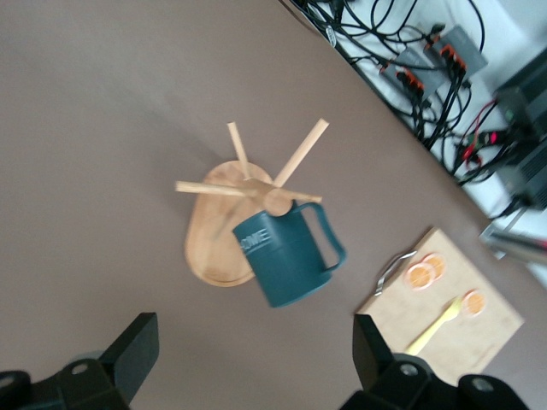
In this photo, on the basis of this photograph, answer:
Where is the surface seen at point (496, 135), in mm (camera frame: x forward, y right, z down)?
(653, 438, -146)

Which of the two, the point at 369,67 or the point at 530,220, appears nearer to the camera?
the point at 369,67

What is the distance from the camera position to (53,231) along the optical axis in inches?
20.28

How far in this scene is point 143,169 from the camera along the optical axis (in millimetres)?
529

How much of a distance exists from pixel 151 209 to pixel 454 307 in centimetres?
61.9

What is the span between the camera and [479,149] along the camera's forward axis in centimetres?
65.2

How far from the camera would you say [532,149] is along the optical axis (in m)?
0.627

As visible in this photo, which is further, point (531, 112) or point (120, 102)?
point (531, 112)

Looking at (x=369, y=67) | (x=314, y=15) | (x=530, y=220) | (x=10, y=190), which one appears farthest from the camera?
(x=530, y=220)

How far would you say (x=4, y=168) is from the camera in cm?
48.8

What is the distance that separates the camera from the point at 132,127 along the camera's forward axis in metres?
0.517

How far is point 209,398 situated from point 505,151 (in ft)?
2.443

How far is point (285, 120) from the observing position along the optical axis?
1.859 ft

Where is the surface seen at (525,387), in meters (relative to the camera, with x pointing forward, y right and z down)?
(0.779, 0.588, 0.423)

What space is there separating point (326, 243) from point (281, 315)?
0.159m

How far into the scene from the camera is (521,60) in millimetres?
655

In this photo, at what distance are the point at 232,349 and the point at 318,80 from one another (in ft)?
1.660

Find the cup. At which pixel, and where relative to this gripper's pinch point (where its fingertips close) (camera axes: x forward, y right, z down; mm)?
(286, 256), offset (171, 21, -14)
